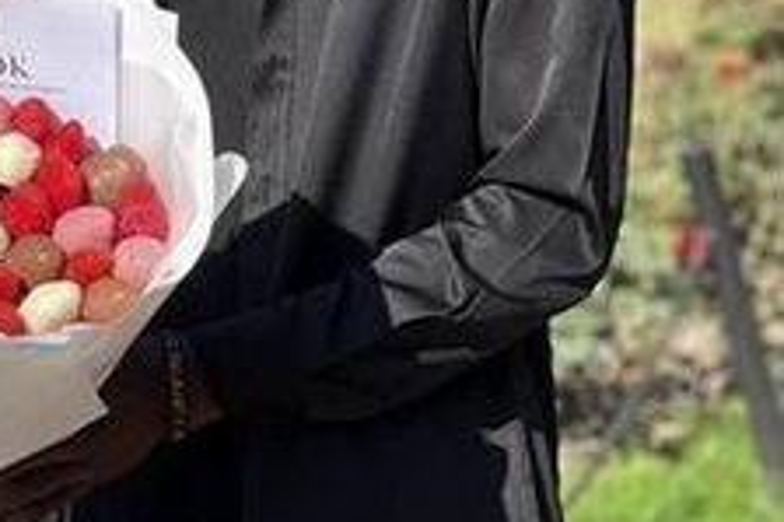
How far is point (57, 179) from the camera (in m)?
3.221
